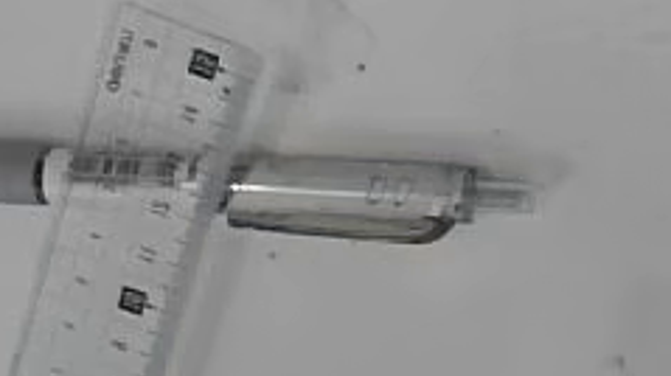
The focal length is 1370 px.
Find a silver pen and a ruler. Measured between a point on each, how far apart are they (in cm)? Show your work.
Silver pen: at (318, 197), depth ≈ 26.1 cm
Ruler: at (175, 85), depth ≈ 26.8 cm
Difference in the image plane ≈ 3.6 cm
Depth difference = 26.8 − 26.1 = 0.7 cm
Distance = √(difference in the image plane² + depth difference²) = √(3.6² + 0.7²) = 3.7 cm
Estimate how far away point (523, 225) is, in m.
0.26
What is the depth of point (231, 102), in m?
0.27
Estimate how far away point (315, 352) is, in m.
0.28
